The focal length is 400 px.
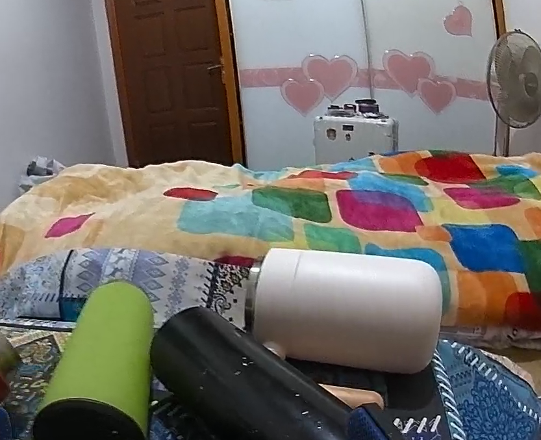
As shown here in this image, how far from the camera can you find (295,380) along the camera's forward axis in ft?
0.622

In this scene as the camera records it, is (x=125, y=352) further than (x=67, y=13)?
No

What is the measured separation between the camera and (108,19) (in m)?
2.503

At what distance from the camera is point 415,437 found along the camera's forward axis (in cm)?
22.0

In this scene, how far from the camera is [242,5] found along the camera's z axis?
192.8cm

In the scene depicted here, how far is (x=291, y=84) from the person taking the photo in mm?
2040

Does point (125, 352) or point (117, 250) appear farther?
point (117, 250)

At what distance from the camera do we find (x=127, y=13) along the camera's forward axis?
2501mm

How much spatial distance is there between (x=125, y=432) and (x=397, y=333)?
17.9 centimetres

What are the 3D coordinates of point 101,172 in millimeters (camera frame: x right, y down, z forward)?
(-388, -122, 884)

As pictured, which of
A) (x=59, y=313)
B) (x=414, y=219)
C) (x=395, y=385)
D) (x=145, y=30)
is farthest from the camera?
(x=145, y=30)

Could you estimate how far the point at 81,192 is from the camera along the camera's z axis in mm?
810

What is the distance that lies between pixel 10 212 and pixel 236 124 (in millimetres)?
1498

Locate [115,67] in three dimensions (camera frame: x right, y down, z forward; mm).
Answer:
(-1044, -1150, 2621)

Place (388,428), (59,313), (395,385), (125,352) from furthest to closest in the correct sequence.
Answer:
(59,313) > (395,385) > (125,352) > (388,428)

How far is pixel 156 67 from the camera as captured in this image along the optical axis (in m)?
2.616

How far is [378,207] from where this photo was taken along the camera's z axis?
2.472 ft

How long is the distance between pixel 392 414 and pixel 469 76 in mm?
2150

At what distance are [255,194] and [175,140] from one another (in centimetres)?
220.7

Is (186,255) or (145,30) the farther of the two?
(145,30)

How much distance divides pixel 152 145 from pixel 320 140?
149.3 cm

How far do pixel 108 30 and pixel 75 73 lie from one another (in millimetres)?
520

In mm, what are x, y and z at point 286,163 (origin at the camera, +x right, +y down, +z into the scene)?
(93, -304, 2163)
